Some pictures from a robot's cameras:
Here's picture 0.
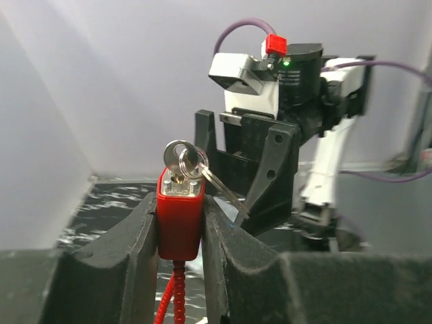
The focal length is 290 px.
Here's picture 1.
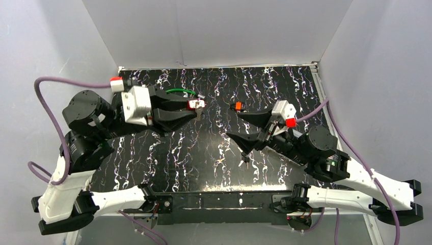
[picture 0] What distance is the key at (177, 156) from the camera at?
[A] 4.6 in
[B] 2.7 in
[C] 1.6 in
[A] 4.6 in
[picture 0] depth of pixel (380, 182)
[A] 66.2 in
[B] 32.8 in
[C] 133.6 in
[B] 32.8 in
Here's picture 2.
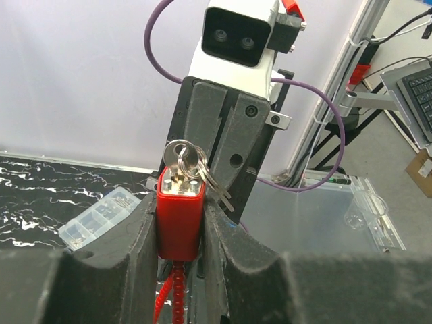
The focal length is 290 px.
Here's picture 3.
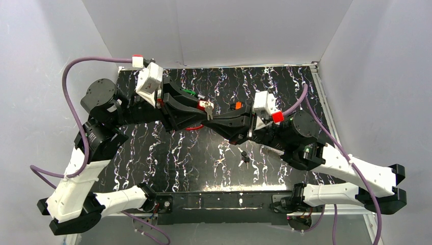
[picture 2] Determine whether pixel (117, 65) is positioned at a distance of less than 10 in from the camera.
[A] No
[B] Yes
[A] No
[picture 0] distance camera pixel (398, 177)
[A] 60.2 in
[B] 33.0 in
[B] 33.0 in
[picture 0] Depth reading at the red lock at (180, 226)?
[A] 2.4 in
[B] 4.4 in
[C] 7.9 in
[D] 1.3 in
[B] 4.4 in
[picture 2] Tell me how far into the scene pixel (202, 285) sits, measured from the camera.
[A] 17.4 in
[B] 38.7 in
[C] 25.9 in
[C] 25.9 in
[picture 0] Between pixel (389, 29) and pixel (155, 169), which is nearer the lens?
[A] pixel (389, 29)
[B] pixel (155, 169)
[A] pixel (389, 29)
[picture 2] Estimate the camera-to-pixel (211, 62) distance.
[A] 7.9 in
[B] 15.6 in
[A] 7.9 in
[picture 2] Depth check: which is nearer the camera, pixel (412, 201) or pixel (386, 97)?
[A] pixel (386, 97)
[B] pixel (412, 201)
[A] pixel (386, 97)
